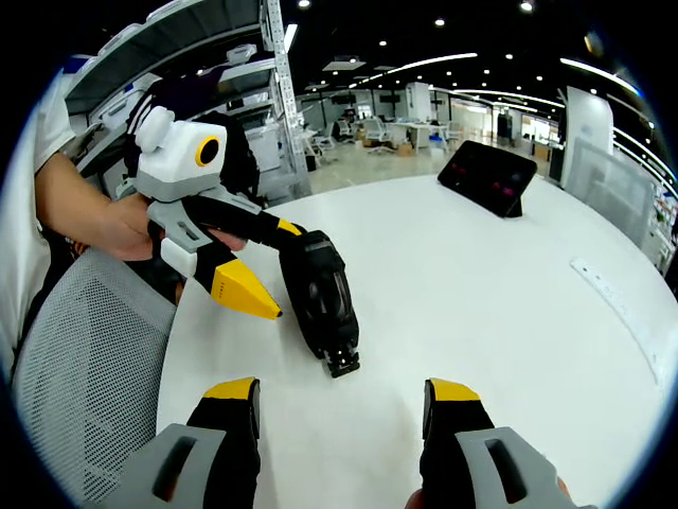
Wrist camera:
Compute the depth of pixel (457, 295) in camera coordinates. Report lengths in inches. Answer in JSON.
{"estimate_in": 8.7}
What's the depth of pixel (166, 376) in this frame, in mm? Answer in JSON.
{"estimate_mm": 168}
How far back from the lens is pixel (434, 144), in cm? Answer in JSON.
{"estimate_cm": 377.4}
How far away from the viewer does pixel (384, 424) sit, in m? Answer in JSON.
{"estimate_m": 0.133}
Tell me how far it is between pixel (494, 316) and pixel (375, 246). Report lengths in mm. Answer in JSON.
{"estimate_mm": 180}
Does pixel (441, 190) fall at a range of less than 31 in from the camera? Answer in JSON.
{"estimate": true}
